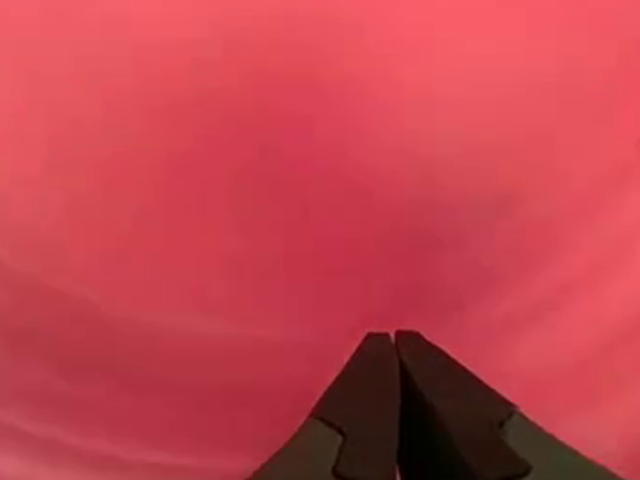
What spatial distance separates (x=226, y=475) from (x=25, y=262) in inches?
2.26

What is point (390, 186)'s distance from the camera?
0.116 metres

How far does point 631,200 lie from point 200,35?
0.287ft

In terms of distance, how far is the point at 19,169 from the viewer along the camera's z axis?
0.375ft

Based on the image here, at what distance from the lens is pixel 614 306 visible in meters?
0.122

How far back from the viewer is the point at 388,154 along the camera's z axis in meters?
0.115

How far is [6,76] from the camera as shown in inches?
4.35

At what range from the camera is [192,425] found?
0.125 meters

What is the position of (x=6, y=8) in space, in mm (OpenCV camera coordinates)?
(-54, -40, 108)

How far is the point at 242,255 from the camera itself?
0.119 meters

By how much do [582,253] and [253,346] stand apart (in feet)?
0.224

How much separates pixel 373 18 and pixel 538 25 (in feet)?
0.099

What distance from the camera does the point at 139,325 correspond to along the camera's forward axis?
12.2 cm

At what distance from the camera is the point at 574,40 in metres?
0.112

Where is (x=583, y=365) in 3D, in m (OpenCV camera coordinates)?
(0.054, 0.026, 0.123)

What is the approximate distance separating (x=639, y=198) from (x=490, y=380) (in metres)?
0.047

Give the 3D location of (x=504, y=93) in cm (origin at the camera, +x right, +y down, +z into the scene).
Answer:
(3.4, -2.7, 11.3)

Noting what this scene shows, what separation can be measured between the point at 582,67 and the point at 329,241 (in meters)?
0.057
